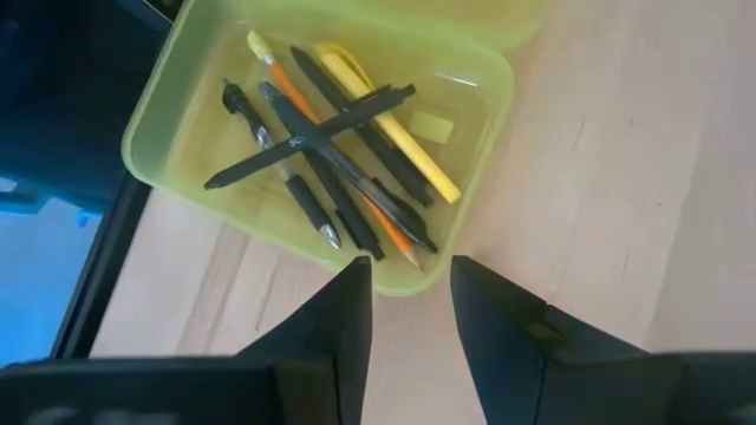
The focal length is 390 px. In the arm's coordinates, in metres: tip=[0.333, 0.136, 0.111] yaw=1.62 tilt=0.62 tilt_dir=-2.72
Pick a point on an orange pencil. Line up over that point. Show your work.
Orange pencil: at (258, 46)
Where the gripper would land: (446, 287)
Offset right in the image ≈ -0.119 m
Offset up in the image ≈ 0.161 m
Image right, in the arm's axes = (cos(yaw), sin(yaw)) = (cos(1.62), sin(1.62)) = (-0.049, 0.999)
Image up, in the arm's axes = (-sin(yaw), cos(yaw)) = (-0.999, -0.049)
Move = offset right · image right + offset up · image up = -0.119 · (-0.049, 0.999) + 0.161 · (-0.999, -0.049) = (-0.155, -0.127) m
Target = tip + move = (0.333, 0.136) + (-0.155, -0.127) = (0.178, 0.009) m
Distance to move = √((-0.155)² + (-0.127)²) = 0.200 m
Lined up to begin with (within 0.02 m)? 0.200 ≥ 0.02, so no
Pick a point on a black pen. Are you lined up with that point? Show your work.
Black pen: at (238, 104)
Where the gripper would land: (446, 287)
Offset right in the image ≈ -0.132 m
Offset up in the image ≈ 0.121 m
Image right, in the arm's axes = (cos(yaw), sin(yaw)) = (cos(1.62), sin(1.62)) = (-0.049, 0.999)
Image up, in the arm's axes = (-sin(yaw), cos(yaw)) = (-0.999, -0.049)
Move = offset right · image right + offset up · image up = -0.132 · (-0.049, 0.999) + 0.121 · (-0.999, -0.049) = (-0.114, -0.138) m
Target = tip + move = (0.333, 0.136) + (-0.114, -0.138) = (0.219, -0.002) m
Distance to move = √((-0.114)² + (-0.138)²) = 0.179 m
Lined up (within 0.02 m)? 0.179 ≥ 0.02, so no
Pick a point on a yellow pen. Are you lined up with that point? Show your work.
Yellow pen: at (356, 83)
Where the gripper would land: (446, 287)
Offset right in the image ≈ -0.049 m
Offset up in the image ≈ 0.125 m
Image right, in the arm's axes = (cos(yaw), sin(yaw)) = (cos(1.62), sin(1.62)) = (-0.049, 0.999)
Image up, in the arm's axes = (-sin(yaw), cos(yaw)) = (-0.999, -0.049)
Move = offset right · image right + offset up · image up = -0.049 · (-0.049, 0.999) + 0.125 · (-0.999, -0.049) = (-0.122, -0.055) m
Target = tip + move = (0.333, 0.136) + (-0.122, -0.055) = (0.211, 0.081) m
Distance to move = √((-0.122)² + (-0.055)²) = 0.134 m
Lined up (within 0.02 m)? 0.134 ≥ 0.02, so no
